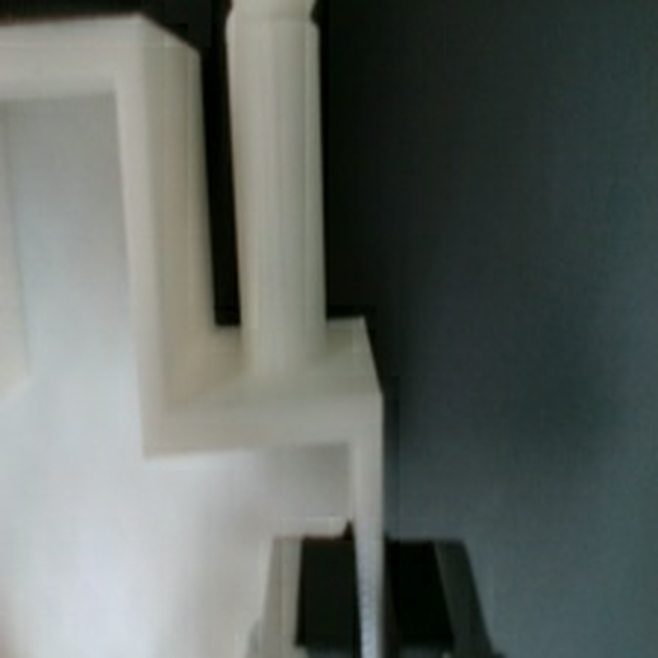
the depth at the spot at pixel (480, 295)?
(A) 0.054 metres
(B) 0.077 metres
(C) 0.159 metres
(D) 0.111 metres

D

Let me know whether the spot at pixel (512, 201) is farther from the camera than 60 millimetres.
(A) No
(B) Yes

B

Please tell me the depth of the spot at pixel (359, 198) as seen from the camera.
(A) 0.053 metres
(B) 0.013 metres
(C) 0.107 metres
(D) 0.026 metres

C

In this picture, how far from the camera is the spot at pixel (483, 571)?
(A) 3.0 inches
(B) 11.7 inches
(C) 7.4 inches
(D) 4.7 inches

D

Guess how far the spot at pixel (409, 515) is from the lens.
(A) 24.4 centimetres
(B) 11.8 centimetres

B

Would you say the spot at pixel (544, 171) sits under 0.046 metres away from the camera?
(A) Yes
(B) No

B

